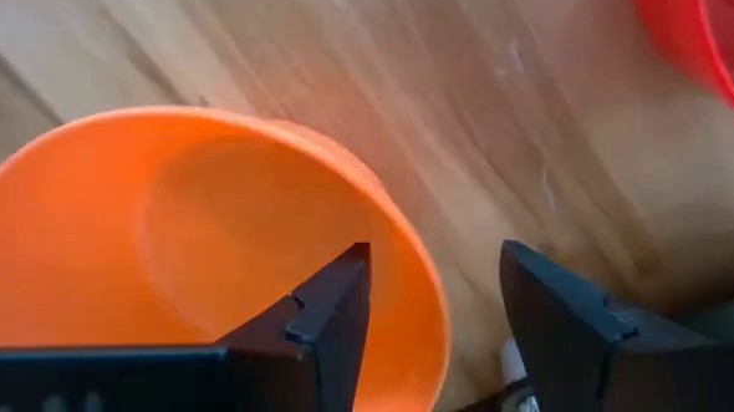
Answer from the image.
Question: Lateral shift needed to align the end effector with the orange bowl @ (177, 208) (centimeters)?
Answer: 8.9 cm to the left

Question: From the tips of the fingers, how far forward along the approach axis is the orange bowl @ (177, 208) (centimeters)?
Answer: 3.6 cm

